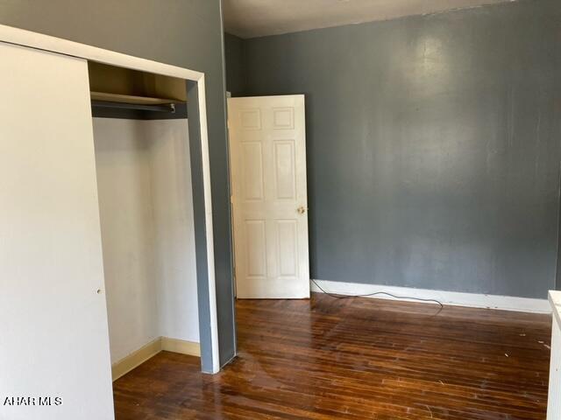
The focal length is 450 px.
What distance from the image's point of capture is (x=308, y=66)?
186 inches

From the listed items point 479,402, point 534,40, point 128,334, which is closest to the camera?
point 479,402

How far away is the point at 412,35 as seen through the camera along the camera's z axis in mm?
4289

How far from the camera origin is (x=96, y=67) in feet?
9.77

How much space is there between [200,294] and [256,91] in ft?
8.72

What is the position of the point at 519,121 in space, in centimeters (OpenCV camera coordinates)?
(213, -79, 405)

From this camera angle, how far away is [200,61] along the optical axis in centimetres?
292

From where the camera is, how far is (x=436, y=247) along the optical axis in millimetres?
4469

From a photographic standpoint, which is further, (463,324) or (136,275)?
(463,324)

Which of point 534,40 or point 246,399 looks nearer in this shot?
point 246,399

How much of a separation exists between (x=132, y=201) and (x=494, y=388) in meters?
2.72

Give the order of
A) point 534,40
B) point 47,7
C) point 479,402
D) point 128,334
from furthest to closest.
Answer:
1. point 534,40
2. point 128,334
3. point 479,402
4. point 47,7

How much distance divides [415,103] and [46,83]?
11.2ft

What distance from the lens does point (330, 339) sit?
3.71m

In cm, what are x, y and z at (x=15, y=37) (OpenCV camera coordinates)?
(-101, -66, 173)

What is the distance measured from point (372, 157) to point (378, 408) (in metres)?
2.59

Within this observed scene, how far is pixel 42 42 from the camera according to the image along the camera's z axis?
72.4 inches

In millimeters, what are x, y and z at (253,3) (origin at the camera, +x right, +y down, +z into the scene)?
(-220, -1704, 3732)

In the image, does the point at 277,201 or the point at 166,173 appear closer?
the point at 166,173

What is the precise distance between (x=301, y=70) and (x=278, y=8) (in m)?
0.92

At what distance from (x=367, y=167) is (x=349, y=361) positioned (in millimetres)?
2069

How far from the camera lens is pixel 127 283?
3.26 meters

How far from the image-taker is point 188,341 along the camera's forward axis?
348 centimetres
